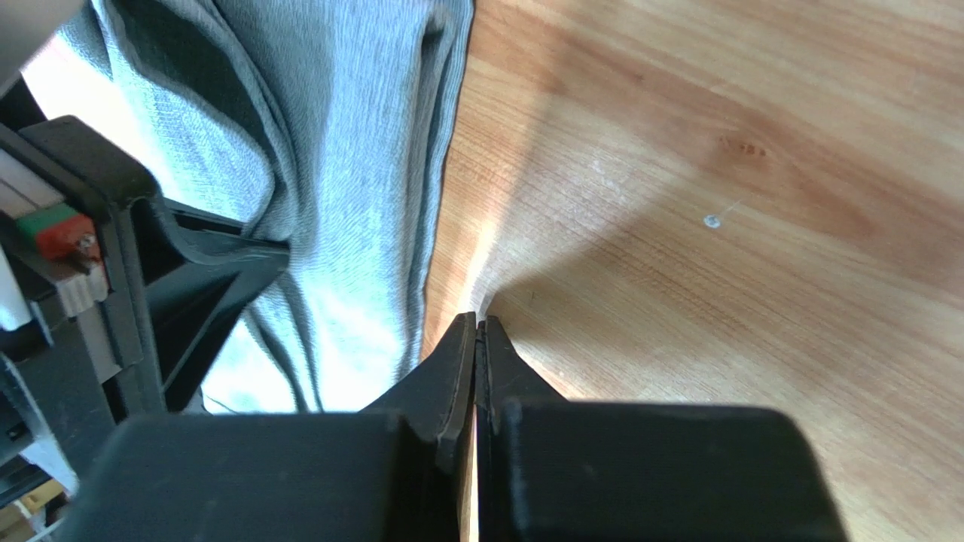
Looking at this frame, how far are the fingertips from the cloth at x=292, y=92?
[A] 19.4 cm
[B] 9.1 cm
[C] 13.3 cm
B
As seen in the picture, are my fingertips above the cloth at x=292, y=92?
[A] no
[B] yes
A
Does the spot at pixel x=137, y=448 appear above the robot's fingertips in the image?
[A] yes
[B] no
B
